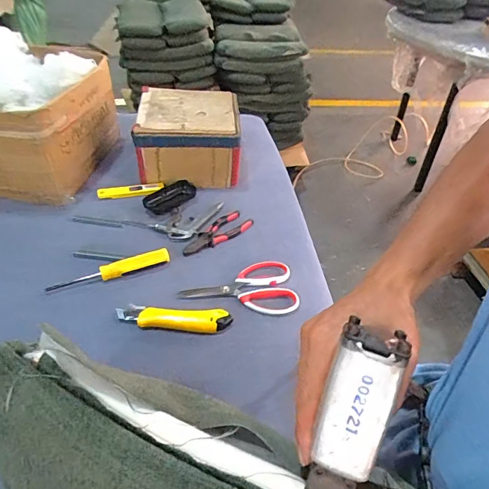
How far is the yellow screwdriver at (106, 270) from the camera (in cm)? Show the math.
Opposite edges: (46, 291), (169, 252)
Physical size across the view ≈ 21.3 cm
Size in pixels = √((169 - 46)² + (291 - 252)²) = 129 px
Focal length ≈ 410 px
Depth = focal length · physical size / size in pixels = 410 · 21.3 / 129 = 67.7 cm
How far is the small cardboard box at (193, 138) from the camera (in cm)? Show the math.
Opposite edges: (131, 136), (240, 136)
Physical size across the view ≈ 24.7 cm
Size in pixels = 240 - 131 = 109 px
Depth = focal length · physical size / size in pixels = 410 · 24.7 / 109 = 92.9 cm
